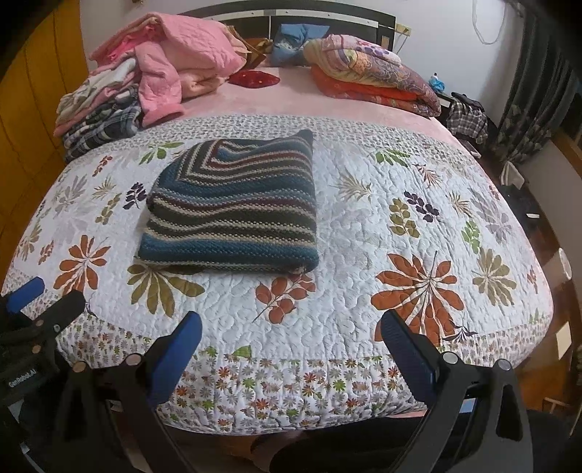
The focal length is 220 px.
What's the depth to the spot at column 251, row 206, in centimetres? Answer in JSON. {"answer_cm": 28.7}
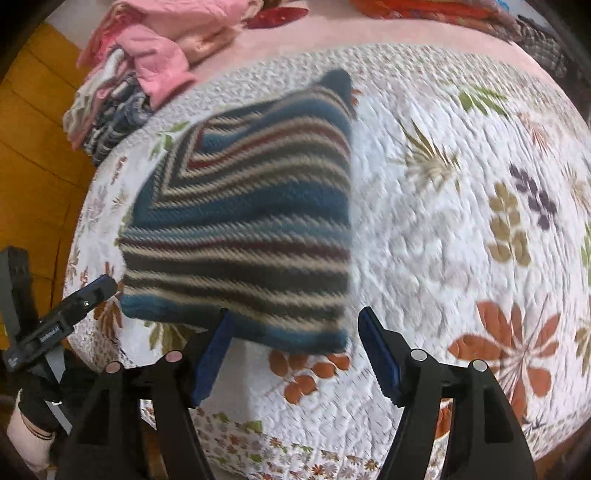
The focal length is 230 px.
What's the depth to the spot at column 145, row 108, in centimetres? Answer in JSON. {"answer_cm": 48.5}
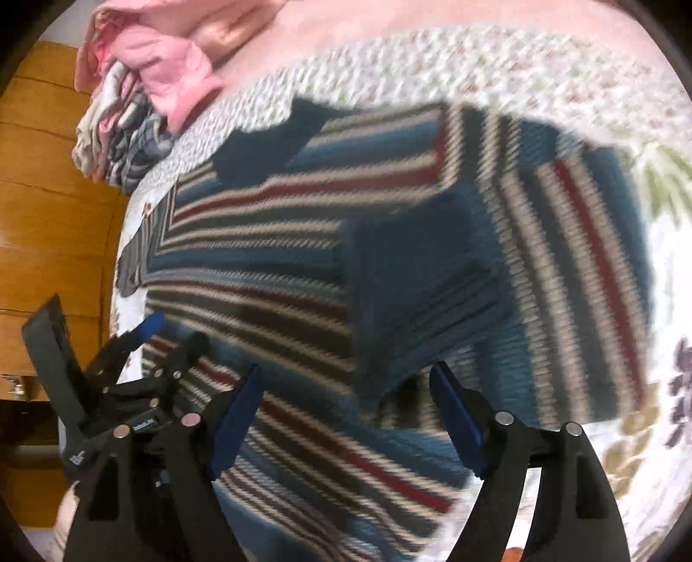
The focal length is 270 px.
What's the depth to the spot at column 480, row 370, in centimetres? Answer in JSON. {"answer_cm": 13.6}
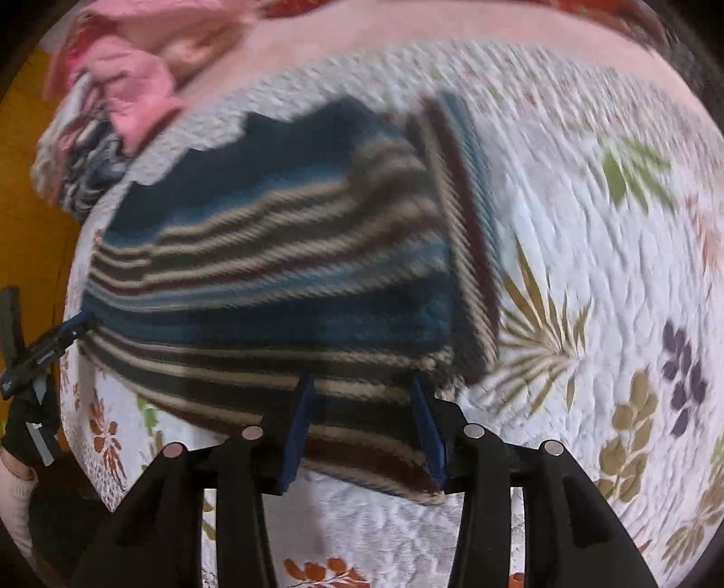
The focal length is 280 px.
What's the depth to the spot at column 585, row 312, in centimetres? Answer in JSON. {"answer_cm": 12.6}
